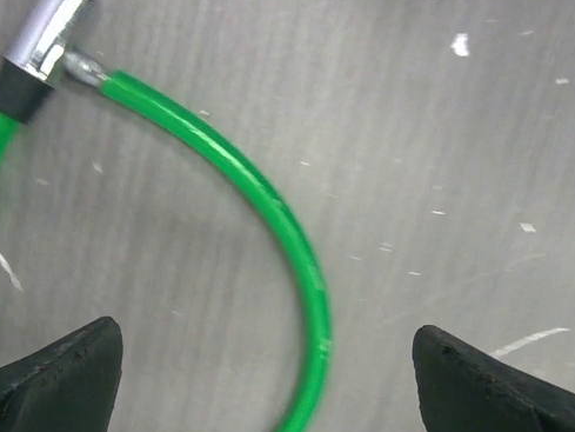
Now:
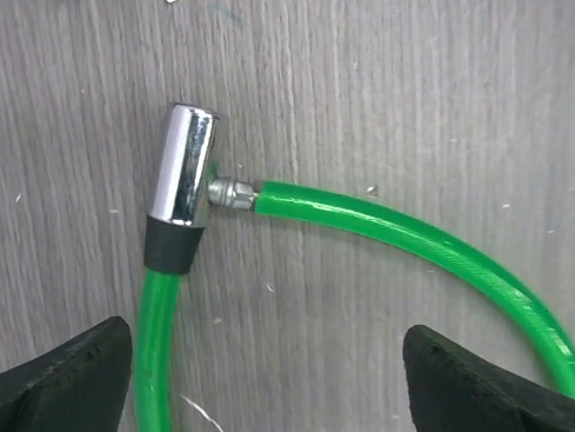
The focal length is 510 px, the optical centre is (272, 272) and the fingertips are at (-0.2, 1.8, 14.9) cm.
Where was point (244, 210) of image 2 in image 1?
[93, 88]
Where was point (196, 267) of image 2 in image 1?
[35, 124]
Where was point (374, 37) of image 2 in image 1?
out of view
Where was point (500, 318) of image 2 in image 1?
[277, 250]
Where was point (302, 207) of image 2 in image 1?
[147, 104]
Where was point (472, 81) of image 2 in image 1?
[303, 58]
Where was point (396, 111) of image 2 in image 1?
[241, 58]
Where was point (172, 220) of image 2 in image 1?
[25, 67]
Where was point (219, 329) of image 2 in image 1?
[41, 189]
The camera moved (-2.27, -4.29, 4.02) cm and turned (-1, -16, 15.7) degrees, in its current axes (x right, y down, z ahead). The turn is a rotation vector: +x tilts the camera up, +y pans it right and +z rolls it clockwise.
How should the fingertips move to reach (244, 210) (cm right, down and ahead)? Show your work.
In image 1: (93, 88)
Lens distortion: small
With the camera's turn undone = (93, 88) rotated by (1, 16, -15.7) degrees = (199, 124)
Disparity in y = 124 - 210 = -86 px
Pixels from centre = 124 - 272 = -148 px
Depth = (focal length * move down - pixels from centre * move ahead) / disparity = (510 * (-4.29) - (-148) * 4.02) / (-86) = (-2187.9 - (-594.96)) / (-86) = -1592.94 / (-86) = 18.5 cm
Right of the camera = (x - centre x) * depth / focal length = (244 - 272) * 18.5 / 510 = -1.0 cm
Down from the camera = (y - centre y) * depth / focal length = (210 - 272) * 18.5 / 510 = -2.2 cm
Offset = (right, down, depth) - fingertips = (-1.0, -2.2, 18.5) - (-0.2, 1.8, 14.9) = (-0.8, -4.0, 3.6) cm
Would the fingertips close on that exact spot? no
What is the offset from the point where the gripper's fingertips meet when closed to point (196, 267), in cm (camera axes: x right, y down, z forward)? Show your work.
In image 1: (35, 124)
Lens distortion: small
With the camera's turn undone = (35, 124) rotated by (1, 16, -15.7) degrees = (161, 174)
Disparity in y = 174 - 267 = -93 px
Pixels from centre = 174 - 272 = -98 px
Depth = (focal length * move down - pixels from centre * move ahead) / disparity = (510 * (-4.29) - (-98) * 4.02) / (-93) = (-2187.9 - (-393.96)) / (-93) = -1793.94 / (-93) = 19.3 cm
Right of the camera = (x - centre x) * depth / focal length = (196 - 272) * 19.3 / 510 = -2.9 cm
Down from the camera = (y - centre y) * depth / focal length = (267 - 272) * 19.3 / 510 = -0.2 cm
Offset = (right, down, depth) - fingertips = (-2.9, -0.2, 19.3) - (-0.2, 1.8, 14.9) = (-2.7, -2.0, 4.4) cm
Would the fingertips close on that exact spot? no
